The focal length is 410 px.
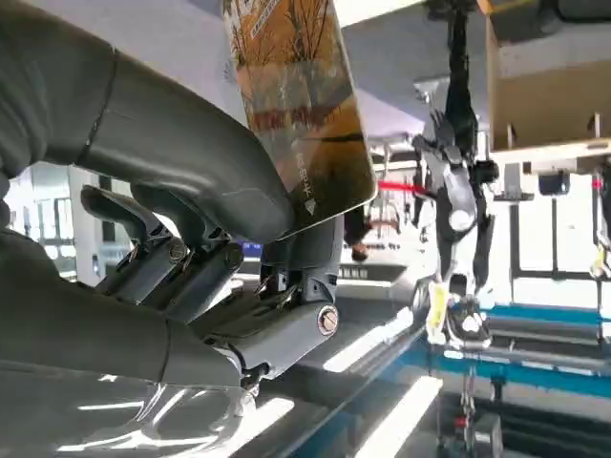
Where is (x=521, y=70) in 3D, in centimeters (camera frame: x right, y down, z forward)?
(133.2, -98.1, 255.7)

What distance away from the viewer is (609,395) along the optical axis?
3.683 metres

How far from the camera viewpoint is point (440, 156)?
5.913ft

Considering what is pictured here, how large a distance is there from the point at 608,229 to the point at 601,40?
1.831 m

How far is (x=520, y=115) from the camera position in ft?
7.800

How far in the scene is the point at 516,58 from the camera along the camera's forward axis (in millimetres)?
2582

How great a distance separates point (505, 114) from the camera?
2.413m

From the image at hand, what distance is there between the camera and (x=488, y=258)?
1.865 metres

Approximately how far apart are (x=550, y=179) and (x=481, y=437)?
10.852ft

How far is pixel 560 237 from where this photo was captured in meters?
6.921

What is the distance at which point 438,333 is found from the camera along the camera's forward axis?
2081 millimetres

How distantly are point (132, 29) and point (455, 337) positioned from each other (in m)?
2.304

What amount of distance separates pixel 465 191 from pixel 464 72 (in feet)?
2.040

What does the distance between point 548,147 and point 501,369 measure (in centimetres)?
281.8

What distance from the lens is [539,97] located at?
2.389 metres

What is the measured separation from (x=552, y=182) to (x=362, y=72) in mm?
2579

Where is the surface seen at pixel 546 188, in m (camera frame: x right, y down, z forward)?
(2.549, -0.429, 4.389)

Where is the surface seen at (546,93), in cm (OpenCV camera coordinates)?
(138.7, -78.4, 238.9)
